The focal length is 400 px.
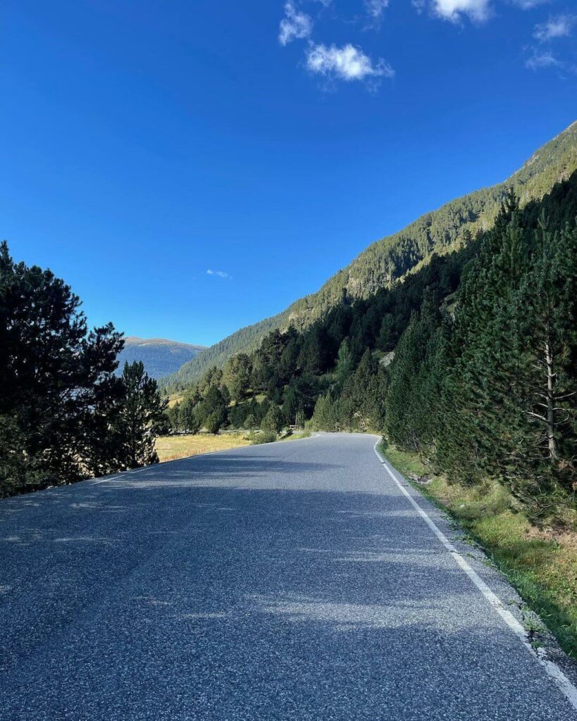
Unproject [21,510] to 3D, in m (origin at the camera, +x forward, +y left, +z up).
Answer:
(7.32, 4.83, -2.71)

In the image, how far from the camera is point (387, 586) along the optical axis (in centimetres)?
420

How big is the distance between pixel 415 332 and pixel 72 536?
28.1 m

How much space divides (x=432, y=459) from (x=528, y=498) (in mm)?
7017

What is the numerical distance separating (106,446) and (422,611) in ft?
55.0

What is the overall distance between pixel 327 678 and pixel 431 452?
41.5ft

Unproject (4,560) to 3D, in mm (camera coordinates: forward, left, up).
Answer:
(4746, 3332, -2352)

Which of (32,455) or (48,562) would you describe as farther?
(32,455)

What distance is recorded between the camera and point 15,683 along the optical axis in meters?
2.59

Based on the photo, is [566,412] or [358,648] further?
[566,412]

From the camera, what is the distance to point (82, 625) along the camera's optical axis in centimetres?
332

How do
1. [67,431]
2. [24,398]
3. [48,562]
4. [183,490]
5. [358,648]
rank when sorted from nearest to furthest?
[358,648] → [48,562] → [183,490] → [24,398] → [67,431]

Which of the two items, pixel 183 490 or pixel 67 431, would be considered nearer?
pixel 183 490

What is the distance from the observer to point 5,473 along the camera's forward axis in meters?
14.1

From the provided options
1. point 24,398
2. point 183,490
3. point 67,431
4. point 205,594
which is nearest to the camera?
point 205,594

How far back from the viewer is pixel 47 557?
191 inches

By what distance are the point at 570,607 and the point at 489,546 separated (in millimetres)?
2094

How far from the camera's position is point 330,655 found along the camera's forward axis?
2938 mm

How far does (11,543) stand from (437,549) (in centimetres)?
575

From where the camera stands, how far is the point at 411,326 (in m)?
36.1

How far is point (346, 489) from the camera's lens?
1050 cm

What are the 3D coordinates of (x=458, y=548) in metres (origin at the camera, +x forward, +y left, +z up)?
(5.73, -2.41, -2.66)

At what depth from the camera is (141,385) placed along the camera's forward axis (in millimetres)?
20734
